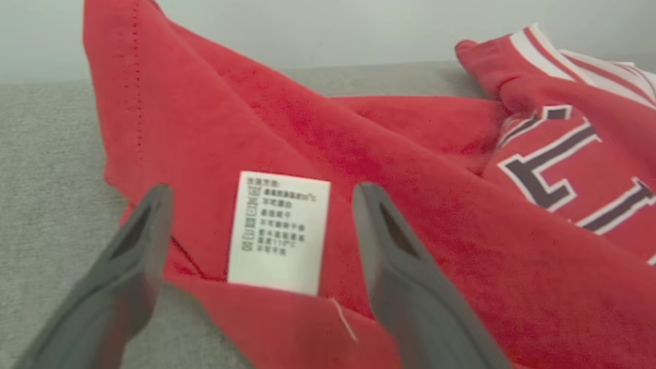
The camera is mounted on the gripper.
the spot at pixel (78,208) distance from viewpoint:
17.4 centimeters
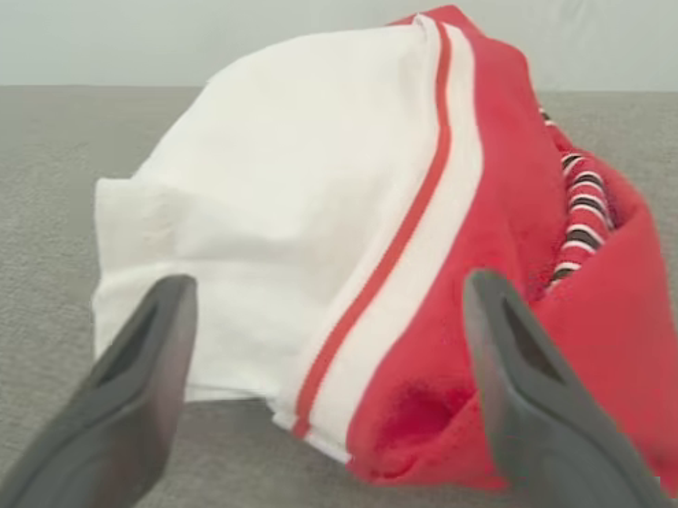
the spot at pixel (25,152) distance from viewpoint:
38.9 centimeters
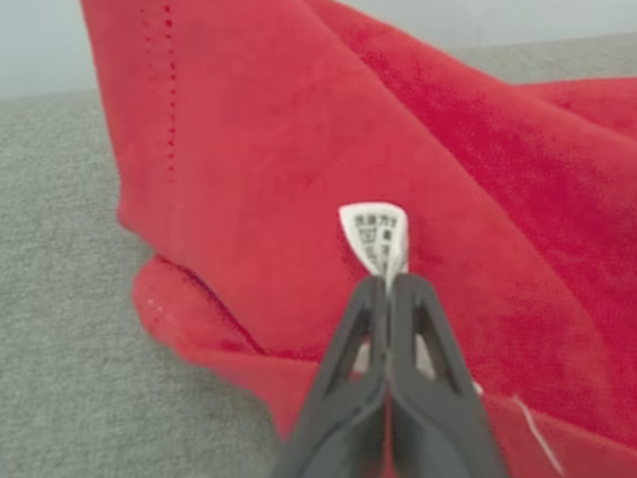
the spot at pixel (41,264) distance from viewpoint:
17.3 centimeters
